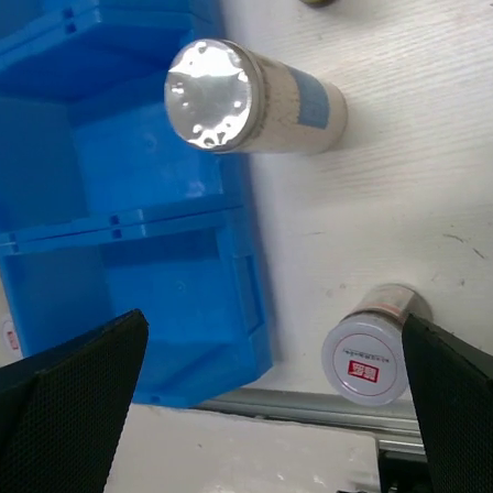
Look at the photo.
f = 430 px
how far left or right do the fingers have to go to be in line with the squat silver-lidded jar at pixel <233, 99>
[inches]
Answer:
About 1.0 inches left, I think.
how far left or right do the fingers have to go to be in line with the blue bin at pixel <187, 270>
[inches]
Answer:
About 4.1 inches left, I think.
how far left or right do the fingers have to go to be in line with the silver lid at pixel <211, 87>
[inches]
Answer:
About 1.4 inches left, I think.
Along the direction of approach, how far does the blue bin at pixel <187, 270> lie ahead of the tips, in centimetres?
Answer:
20.4 centimetres in the pointing direction.
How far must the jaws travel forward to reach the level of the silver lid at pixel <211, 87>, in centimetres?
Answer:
About 13.5 centimetres along the axis.
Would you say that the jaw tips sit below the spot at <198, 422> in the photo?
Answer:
No.
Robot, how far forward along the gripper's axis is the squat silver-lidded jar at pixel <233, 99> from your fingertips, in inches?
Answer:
Roughly 5.0 inches ahead of the tips.
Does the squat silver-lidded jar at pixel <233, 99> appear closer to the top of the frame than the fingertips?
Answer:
Yes.
